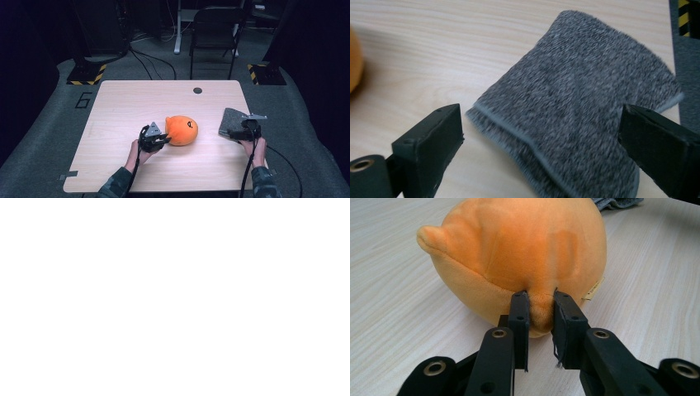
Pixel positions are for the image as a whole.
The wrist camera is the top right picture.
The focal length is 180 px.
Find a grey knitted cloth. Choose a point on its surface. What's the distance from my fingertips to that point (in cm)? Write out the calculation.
Where the fingertips would meet: pixel (538, 109), depth ≈ 11.2 cm
Grey knitted cloth: pixel (581, 95), depth ≈ 15.1 cm
Ahead = object depth − fingertip depth = 15.1 − 11.2 = 3.9 cm
Right of the fingertips ≈ 3.9 cm
Down from the fingertips ≈ -0.9 cm
Distance = √(ahead² + right² + down²) = √(3.9² + 3.9² + (-0.9)²) = 5.6 cm
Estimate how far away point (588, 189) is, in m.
0.118
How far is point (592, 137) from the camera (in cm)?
13.0
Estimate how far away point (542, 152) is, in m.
0.134
